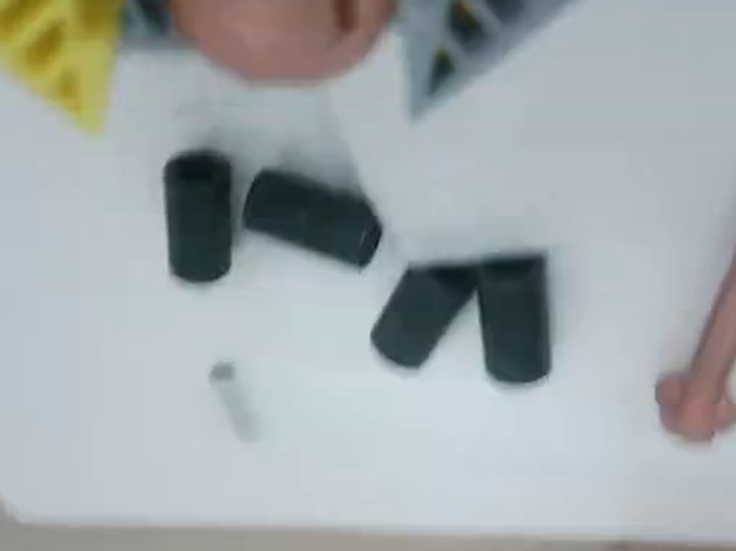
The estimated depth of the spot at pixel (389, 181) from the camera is 5.8 inches.
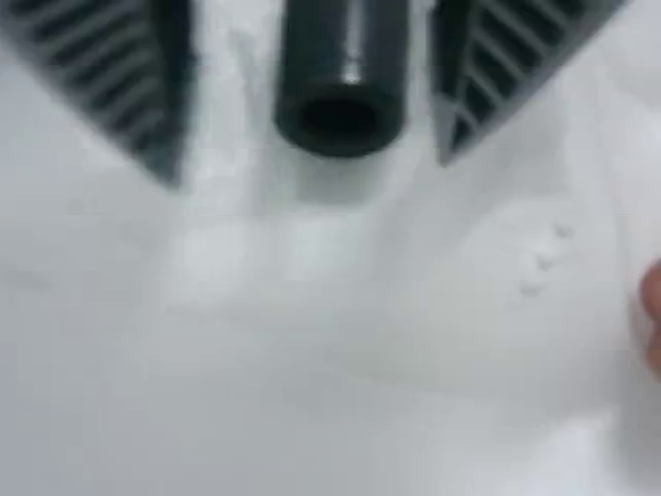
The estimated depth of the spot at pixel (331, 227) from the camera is 5.6 inches.
